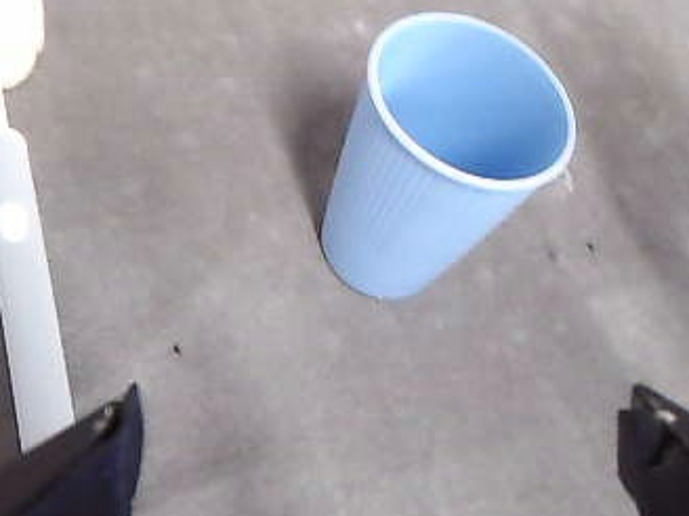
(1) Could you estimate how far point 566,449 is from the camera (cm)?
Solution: About 40.9 cm from the camera.
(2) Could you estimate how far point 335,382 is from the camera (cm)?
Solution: About 39.3 cm from the camera.
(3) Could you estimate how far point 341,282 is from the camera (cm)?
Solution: About 42.1 cm from the camera.
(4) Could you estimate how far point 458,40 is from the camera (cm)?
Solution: About 37.6 cm from the camera.
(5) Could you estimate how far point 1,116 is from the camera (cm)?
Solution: About 38.9 cm from the camera.
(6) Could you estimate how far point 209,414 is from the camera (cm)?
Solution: About 37.0 cm from the camera.
